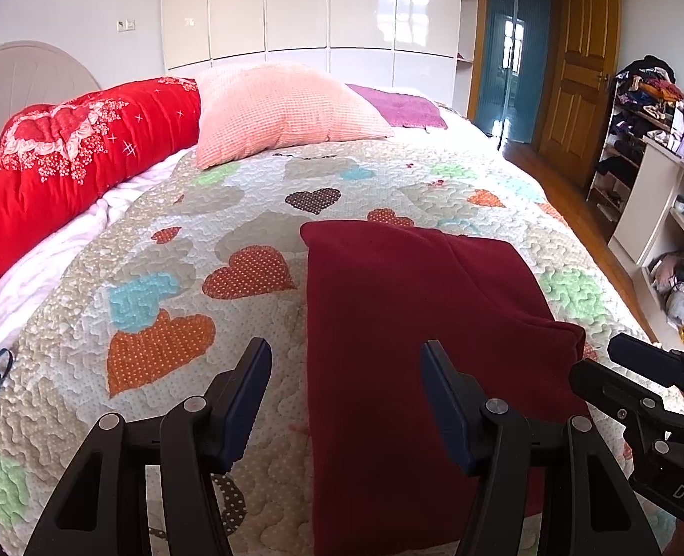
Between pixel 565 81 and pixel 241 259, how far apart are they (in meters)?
3.120

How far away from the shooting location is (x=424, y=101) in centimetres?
89.0

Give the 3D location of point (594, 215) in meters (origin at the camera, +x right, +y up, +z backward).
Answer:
(1.706, 0.415, -1.534)

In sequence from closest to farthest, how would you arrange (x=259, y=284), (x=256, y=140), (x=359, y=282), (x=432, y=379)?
(x=432, y=379), (x=359, y=282), (x=259, y=284), (x=256, y=140)

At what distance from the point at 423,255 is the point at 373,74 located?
1.978 m

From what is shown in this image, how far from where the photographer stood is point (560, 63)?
1772 mm

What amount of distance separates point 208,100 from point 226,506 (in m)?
0.690

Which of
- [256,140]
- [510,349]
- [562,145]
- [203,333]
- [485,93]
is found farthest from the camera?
[485,93]

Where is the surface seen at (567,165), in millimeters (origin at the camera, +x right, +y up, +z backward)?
(1976, 979, -2037)

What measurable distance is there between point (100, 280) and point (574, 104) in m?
3.106

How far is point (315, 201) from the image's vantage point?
1.397 ft

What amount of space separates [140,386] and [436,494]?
0.226 metres

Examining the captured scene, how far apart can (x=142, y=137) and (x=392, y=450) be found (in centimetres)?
69.6

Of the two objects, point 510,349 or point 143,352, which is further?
point 143,352

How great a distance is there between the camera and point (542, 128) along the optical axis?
2318 mm

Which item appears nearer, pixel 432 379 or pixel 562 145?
pixel 432 379

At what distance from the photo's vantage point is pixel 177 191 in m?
0.475

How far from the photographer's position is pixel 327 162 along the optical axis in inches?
20.46

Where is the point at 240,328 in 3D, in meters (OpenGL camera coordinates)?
(-0.087, -0.043, -0.253)

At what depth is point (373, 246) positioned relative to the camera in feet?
0.799

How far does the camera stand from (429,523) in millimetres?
108

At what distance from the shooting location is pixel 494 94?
7.725 ft

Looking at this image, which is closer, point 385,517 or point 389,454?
point 385,517
